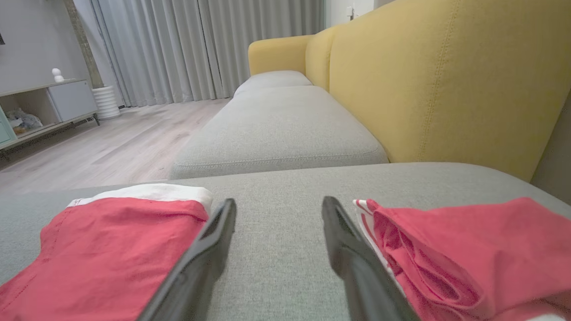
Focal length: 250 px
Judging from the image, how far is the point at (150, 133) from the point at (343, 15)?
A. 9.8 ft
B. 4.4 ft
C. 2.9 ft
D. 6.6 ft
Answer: D. 6.6 ft
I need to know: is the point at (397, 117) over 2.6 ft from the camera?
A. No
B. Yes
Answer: A. No
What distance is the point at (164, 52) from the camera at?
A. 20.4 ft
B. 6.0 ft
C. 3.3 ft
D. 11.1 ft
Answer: D. 11.1 ft
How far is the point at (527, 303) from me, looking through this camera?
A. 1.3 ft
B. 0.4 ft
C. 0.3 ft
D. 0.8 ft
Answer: B. 0.4 ft
